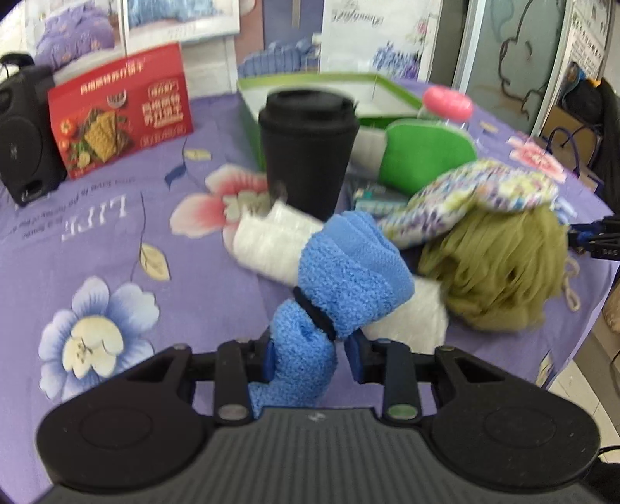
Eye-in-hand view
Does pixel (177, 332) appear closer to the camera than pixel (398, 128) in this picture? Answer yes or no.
Yes
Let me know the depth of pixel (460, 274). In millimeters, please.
191
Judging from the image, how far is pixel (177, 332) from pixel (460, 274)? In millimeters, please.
213
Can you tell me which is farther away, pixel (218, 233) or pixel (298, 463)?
pixel (218, 233)
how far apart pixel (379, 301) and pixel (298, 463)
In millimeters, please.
85
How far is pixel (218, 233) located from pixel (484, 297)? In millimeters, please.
234
